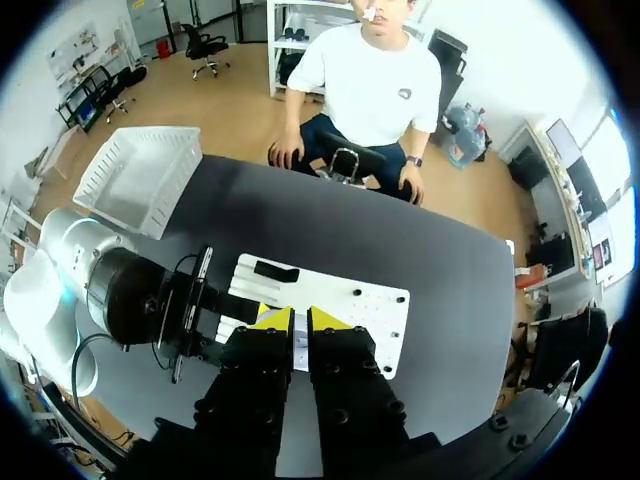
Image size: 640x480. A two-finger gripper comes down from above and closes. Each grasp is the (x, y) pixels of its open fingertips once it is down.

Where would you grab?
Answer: [[252, 269], [302, 279]]

